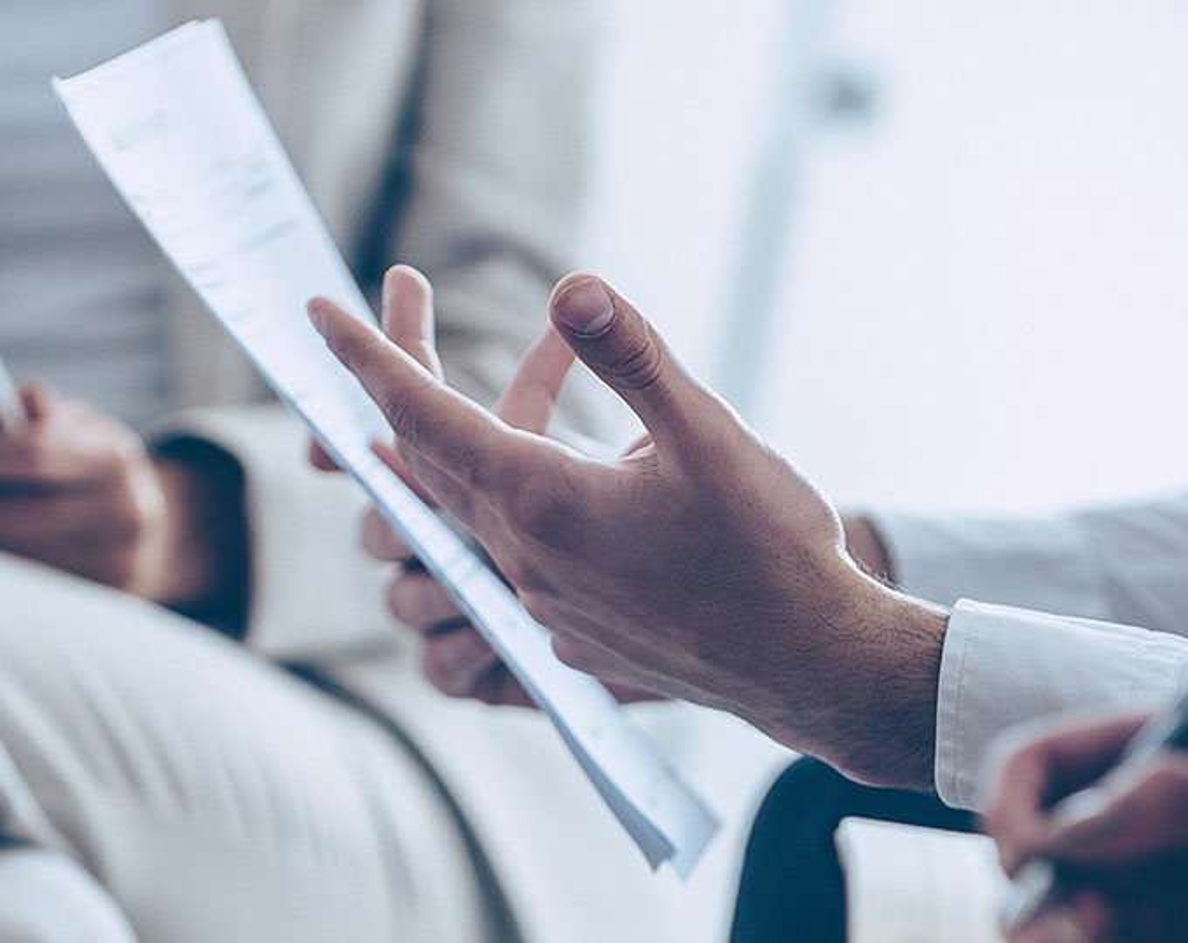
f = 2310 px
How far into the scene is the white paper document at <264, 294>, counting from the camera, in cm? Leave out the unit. 65.0
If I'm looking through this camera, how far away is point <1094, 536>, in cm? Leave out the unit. 77.1
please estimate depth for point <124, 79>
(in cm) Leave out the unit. 63.6
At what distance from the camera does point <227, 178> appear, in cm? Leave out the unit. 65.7
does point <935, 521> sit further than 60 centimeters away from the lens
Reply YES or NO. YES
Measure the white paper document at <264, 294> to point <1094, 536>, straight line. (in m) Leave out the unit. 0.296
